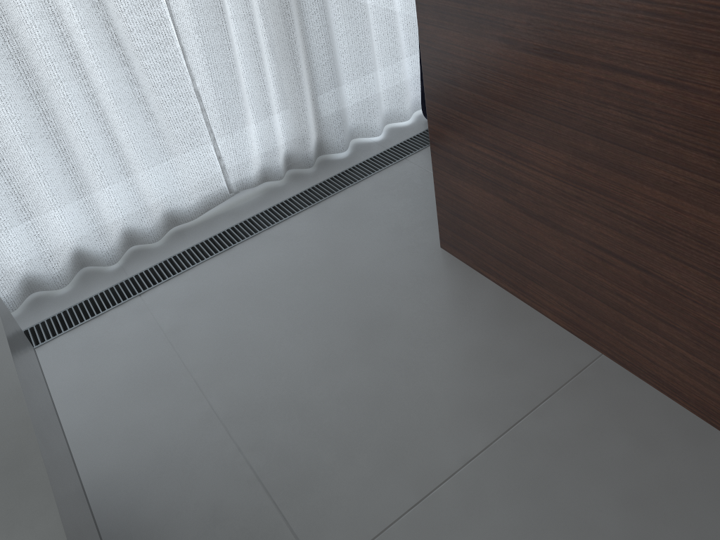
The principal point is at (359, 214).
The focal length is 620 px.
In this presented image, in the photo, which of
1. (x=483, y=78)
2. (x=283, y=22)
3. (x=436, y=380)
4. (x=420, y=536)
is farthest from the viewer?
(x=283, y=22)

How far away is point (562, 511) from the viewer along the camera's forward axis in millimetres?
1183

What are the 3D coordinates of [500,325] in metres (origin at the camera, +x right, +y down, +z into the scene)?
(0.36, 0.28, 1.59)

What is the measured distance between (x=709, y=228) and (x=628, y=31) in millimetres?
365

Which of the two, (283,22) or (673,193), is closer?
(673,193)

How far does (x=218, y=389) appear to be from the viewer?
1560 millimetres

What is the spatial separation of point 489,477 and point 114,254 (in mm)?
1385

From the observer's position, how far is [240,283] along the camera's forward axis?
1.89m

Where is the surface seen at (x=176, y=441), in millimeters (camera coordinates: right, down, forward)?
(-430, 531, 1451)

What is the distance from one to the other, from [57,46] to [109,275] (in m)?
0.73

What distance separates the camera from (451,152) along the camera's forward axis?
161cm

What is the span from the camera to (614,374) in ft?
4.65

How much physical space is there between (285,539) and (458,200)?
3.01 ft

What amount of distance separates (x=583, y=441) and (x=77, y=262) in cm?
161

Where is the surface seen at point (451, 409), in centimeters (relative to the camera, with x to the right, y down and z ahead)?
(21, 44, 141)

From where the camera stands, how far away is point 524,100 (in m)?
1.31

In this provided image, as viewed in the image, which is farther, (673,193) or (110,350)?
(110,350)

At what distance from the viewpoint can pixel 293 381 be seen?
1545 millimetres

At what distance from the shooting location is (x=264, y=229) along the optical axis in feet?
6.88

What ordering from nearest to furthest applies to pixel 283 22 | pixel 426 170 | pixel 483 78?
pixel 483 78 → pixel 283 22 → pixel 426 170

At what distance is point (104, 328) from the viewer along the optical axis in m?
1.82

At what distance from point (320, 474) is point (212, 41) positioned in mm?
1334

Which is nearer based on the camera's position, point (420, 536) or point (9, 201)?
point (420, 536)
